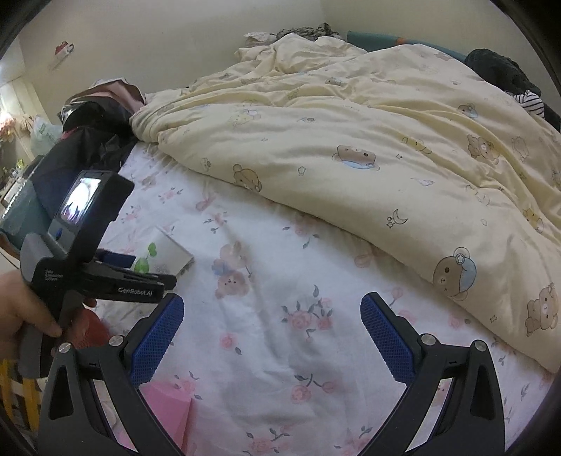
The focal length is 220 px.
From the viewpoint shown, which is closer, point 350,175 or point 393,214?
point 393,214

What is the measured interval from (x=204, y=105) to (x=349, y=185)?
0.45 metres

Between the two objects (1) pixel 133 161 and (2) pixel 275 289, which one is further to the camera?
(1) pixel 133 161

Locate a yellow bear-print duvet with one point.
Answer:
(351, 140)

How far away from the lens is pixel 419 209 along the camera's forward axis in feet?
0.58

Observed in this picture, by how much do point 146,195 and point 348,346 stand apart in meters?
0.45

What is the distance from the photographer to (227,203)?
33.9 cm

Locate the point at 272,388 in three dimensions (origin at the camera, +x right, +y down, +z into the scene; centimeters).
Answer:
(0.1, 15.2, 17.2)

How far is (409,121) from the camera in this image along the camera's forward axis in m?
0.28

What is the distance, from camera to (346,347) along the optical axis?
176 mm

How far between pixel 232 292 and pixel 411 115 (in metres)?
0.43

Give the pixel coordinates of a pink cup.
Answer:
(165,410)

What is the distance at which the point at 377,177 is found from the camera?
8.45 inches

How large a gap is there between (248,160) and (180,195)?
6.74 inches

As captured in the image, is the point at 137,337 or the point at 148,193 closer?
the point at 137,337

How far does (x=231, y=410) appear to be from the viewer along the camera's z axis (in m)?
0.16

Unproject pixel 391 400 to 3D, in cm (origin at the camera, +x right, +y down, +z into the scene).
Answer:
(11.0, 15.4, 13.0)

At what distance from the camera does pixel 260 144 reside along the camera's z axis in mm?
288

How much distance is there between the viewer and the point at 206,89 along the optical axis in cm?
52.7
